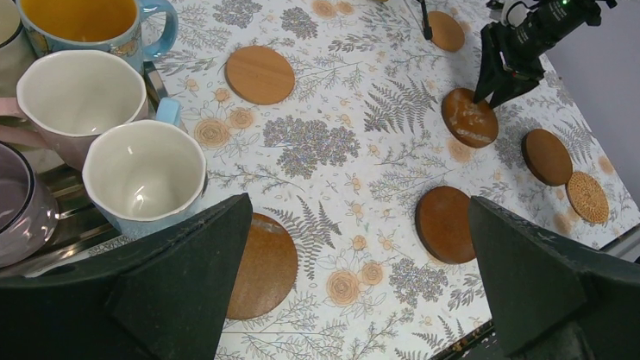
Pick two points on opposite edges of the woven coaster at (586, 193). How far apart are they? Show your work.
Real span ≈ 10.1 cm
Edges: (574, 172), (600, 223)
Span in pixels = √((600 - 574)² + (223 - 172)²) = 57 px
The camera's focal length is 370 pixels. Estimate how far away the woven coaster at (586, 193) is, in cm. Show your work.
Depth = focal length · real span / span in pixels = 370 · 10.1 / 57 = 65.6 cm
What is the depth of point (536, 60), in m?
0.573
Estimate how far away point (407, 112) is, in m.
0.579
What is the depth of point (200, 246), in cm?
10.3
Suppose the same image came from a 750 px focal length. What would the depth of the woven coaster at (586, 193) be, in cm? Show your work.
Depth = focal length · real span / span in pixels = 750 · 10.1 / 57 = 132.9 cm
